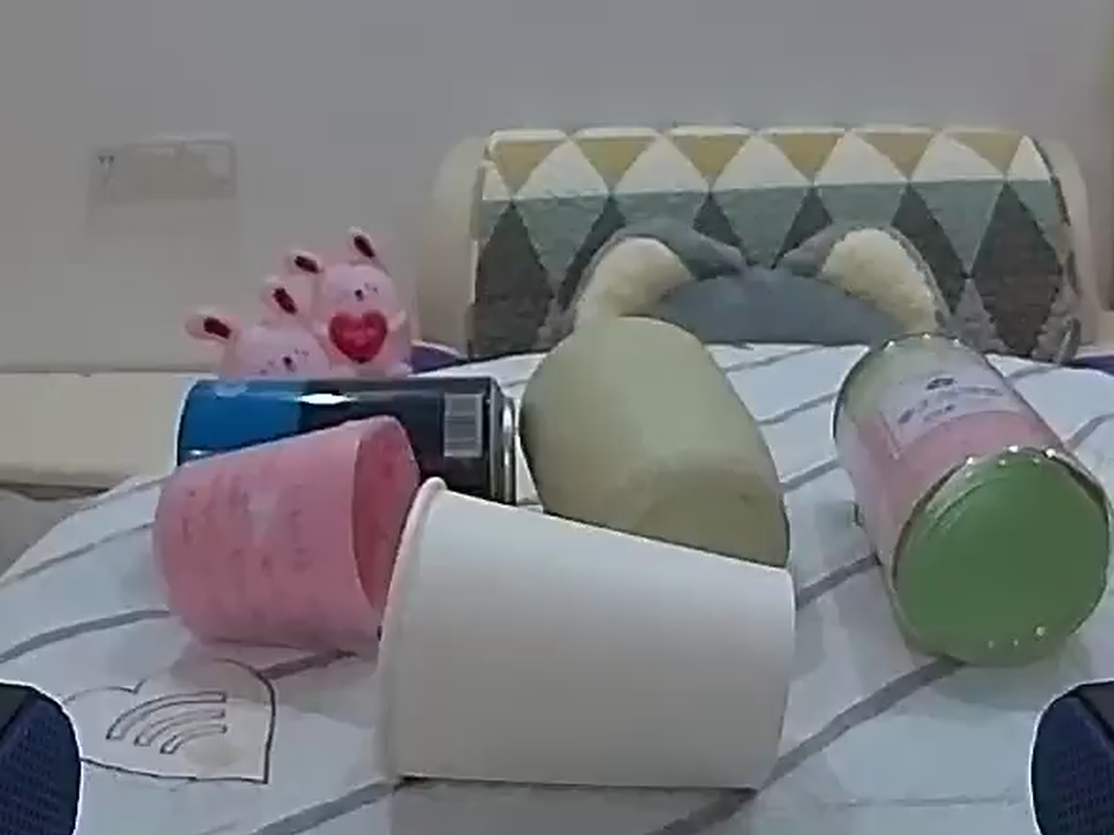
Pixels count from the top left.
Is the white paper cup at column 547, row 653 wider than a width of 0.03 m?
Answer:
yes
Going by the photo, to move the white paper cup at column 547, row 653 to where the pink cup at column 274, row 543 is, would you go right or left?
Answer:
left
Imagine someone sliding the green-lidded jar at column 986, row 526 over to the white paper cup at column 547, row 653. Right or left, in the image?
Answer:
left
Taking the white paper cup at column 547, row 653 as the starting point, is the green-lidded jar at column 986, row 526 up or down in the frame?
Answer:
up
